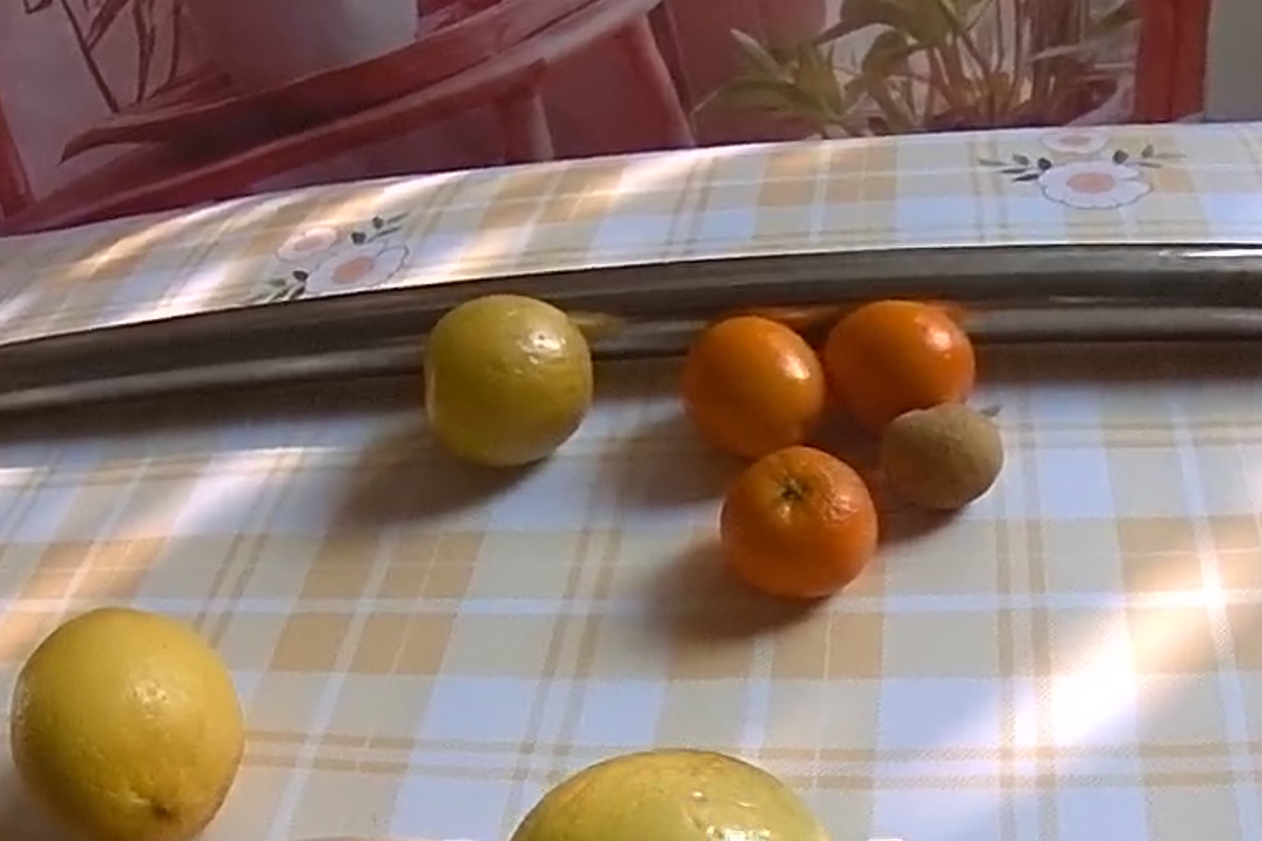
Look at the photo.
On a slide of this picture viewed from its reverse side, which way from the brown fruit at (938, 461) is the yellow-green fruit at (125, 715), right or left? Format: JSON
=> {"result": "right"}
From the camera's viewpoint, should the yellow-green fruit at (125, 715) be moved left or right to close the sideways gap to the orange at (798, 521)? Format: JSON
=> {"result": "right"}
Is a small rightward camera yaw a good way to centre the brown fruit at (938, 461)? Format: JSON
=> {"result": "yes"}
